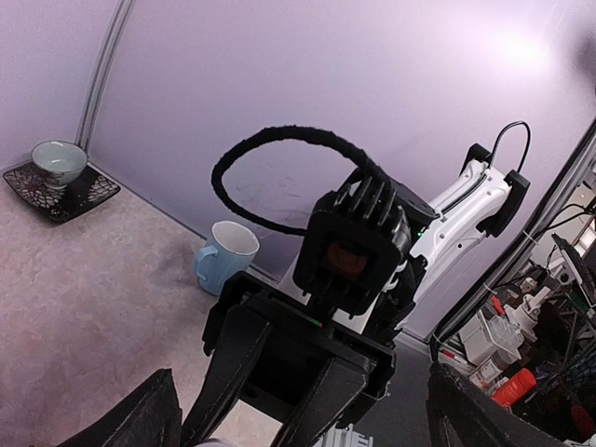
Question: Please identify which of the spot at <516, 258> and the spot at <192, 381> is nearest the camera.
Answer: That would be the spot at <192, 381>.

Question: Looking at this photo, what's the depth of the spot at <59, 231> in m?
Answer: Roughly 0.460 m from the viewpoint.

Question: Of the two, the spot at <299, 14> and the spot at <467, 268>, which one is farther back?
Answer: My answer is the spot at <467, 268>.

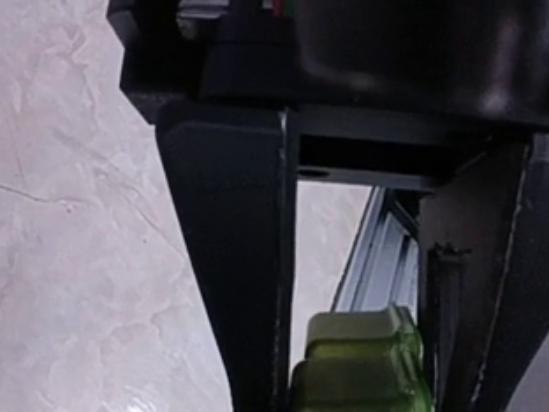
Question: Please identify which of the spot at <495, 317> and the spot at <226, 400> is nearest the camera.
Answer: That would be the spot at <495, 317>.

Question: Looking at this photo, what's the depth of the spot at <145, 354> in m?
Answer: Roughly 0.262 m from the viewpoint.

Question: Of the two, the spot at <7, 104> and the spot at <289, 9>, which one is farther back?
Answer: My answer is the spot at <7, 104>.

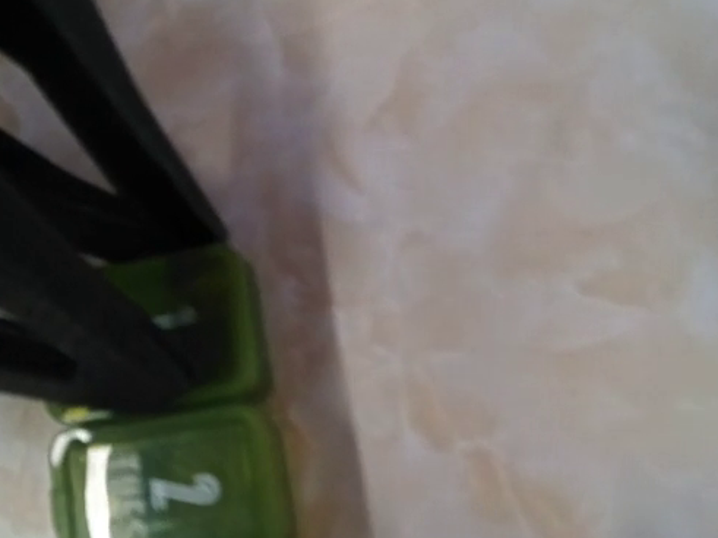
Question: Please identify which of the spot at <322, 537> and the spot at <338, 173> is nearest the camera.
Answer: That would be the spot at <322, 537>.

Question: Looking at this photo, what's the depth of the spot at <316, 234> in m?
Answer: Roughly 0.158 m from the viewpoint.

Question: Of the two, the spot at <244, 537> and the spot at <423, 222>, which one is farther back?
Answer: My answer is the spot at <423, 222>.

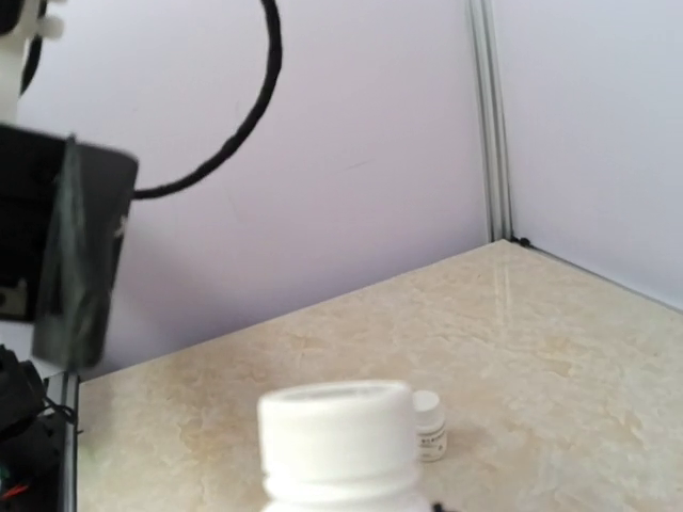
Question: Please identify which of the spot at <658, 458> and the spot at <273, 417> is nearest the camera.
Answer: That would be the spot at <273, 417>.

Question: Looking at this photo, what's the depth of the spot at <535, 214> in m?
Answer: Roughly 0.872 m from the viewpoint.

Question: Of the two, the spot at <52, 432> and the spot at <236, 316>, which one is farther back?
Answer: My answer is the spot at <236, 316>.

